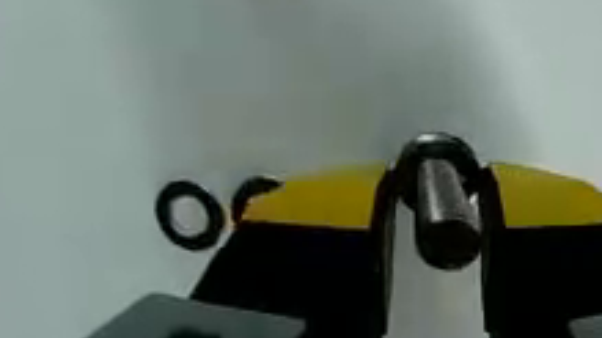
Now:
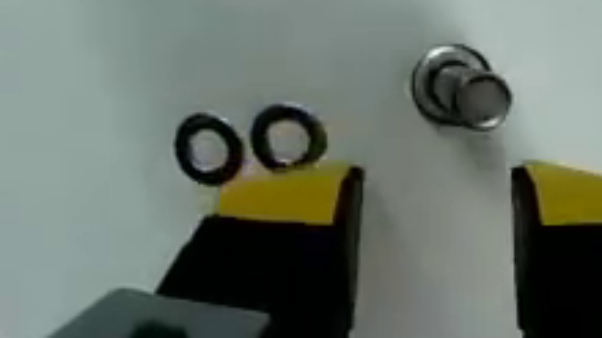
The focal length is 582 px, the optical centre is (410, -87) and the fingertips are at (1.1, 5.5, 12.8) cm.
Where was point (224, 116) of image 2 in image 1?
[206, 184]
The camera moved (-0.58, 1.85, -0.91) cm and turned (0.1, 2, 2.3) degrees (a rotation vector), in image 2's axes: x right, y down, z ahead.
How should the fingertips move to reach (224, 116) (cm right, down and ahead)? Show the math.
Same point in image 1: (206, 184)
Lens distortion: too large to triangulate
Estimated depth: about 13.9 cm
Right of the camera: about -4.8 cm
Down from the camera: about 5.3 cm
From the fingertips = (right, down, depth) - fingertips = (-4.8, 5.3, 13.9) - (1.1, 5.5, 12.8) = (-5.9, -0.2, 1.1) cm
If I closed now, would that point be between the fingertips? no
